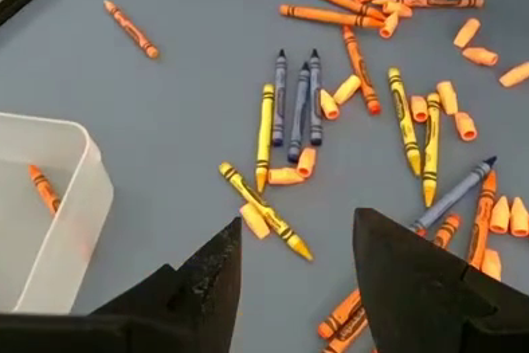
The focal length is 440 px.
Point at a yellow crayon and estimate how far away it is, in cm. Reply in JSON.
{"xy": [230, 173], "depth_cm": 31.5}
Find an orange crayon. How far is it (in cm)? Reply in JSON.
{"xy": [133, 32], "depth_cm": 39.2}
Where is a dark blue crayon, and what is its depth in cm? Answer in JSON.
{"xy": [294, 146], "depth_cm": 32.0}
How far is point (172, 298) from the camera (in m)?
0.061
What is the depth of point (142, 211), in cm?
31.2
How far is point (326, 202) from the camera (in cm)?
30.3
